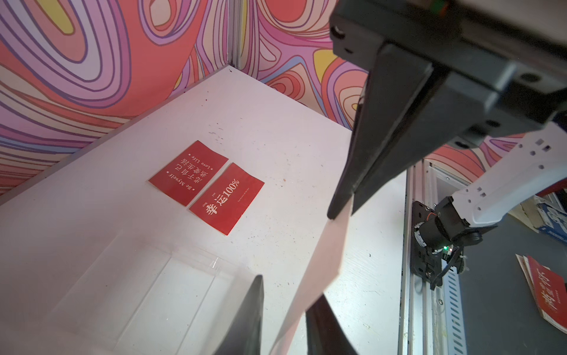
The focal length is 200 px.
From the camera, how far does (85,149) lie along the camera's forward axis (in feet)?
1.42

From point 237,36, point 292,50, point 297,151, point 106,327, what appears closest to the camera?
point 106,327

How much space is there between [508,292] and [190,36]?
3.355ft

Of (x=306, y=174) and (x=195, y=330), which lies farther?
(x=306, y=174)

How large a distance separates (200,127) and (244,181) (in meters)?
0.19

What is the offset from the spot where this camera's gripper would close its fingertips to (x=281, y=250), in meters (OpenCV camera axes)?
(-0.006, 0.093, 0.304)

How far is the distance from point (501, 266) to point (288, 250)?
56.4 centimetres

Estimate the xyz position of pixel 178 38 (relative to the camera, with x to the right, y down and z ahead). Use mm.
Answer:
(-286, -341, 532)

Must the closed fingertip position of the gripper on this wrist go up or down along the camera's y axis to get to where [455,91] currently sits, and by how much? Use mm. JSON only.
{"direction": "up", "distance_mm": 79}

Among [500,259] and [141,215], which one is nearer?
[141,215]

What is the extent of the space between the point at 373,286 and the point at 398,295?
0.06 metres

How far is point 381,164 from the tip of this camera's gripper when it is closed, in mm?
73

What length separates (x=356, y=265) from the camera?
0.42 metres

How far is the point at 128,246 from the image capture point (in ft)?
1.11

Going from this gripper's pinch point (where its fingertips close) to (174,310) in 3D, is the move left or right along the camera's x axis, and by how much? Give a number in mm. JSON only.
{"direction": "left", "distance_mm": 171}

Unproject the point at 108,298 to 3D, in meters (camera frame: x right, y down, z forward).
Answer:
(-0.264, 0.173, 0.296)

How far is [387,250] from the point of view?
0.46 metres

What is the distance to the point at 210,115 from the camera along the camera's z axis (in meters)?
0.56

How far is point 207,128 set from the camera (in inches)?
20.95

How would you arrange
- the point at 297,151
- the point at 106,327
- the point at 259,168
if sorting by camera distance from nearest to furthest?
the point at 106,327, the point at 259,168, the point at 297,151

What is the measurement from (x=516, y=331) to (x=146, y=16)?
1024 mm

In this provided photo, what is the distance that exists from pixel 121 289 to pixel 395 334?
47.5 cm

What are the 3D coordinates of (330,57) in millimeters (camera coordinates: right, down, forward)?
(146, -344, 623)

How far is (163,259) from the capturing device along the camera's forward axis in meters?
0.34

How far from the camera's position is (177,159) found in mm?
457

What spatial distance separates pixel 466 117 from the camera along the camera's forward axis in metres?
0.08
